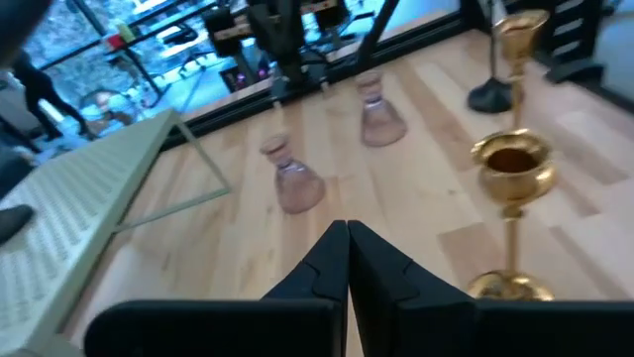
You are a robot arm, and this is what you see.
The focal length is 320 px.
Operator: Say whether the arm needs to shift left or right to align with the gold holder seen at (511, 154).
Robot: right
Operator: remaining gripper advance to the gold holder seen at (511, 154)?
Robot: about 5.7 centimetres
